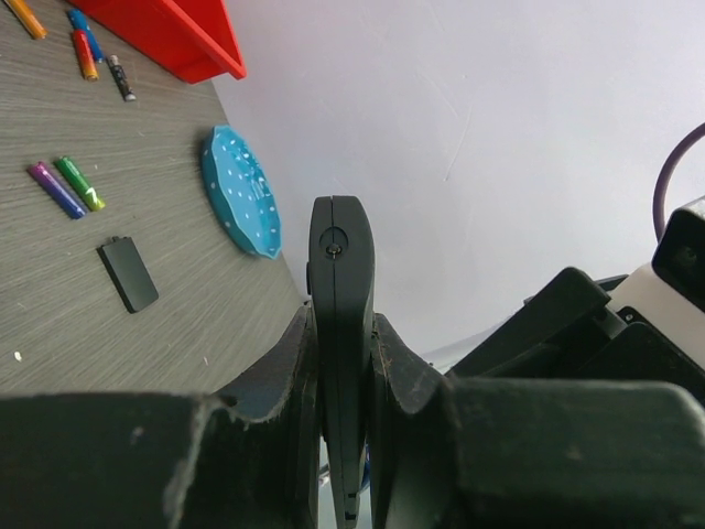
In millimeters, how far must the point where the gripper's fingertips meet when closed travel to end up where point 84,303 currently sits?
228

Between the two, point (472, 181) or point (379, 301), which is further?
point (379, 301)

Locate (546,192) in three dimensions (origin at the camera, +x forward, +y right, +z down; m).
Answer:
(0.743, 0.334, -0.129)

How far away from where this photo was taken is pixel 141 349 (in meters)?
0.33

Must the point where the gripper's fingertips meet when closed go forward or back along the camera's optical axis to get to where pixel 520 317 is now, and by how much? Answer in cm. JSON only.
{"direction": "forward", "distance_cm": 4.5}

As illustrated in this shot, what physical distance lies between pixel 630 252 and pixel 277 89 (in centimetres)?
67.7

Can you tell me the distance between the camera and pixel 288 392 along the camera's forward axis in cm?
7.5

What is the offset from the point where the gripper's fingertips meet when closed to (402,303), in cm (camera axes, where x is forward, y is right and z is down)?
(67.0, 9.6, 5.1)

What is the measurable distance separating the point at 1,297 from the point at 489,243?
2.290ft

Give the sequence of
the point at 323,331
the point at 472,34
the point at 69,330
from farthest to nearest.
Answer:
the point at 472,34
the point at 69,330
the point at 323,331

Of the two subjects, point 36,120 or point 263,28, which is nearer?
point 36,120

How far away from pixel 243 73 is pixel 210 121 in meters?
0.09

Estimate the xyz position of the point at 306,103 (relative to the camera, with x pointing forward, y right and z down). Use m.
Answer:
(0.713, -0.077, -0.271)

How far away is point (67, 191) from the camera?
0.30 metres

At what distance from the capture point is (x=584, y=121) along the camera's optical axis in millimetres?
706

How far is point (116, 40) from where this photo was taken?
437 millimetres

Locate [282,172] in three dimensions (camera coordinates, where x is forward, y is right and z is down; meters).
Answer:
(0.748, -0.123, -0.163)

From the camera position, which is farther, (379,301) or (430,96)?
(379,301)

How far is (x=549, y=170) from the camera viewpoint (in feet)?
2.40

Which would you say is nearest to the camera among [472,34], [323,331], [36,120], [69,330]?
[323,331]

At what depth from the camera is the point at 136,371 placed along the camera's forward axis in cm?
31.7

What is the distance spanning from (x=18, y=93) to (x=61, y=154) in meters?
0.04

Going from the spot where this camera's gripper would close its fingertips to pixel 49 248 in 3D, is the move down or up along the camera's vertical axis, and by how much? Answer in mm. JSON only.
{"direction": "up", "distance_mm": 30}

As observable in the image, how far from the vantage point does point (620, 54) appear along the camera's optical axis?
0.67 m

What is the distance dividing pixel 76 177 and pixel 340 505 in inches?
12.01

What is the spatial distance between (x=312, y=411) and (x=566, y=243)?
0.79 metres

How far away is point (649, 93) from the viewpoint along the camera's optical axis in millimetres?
685
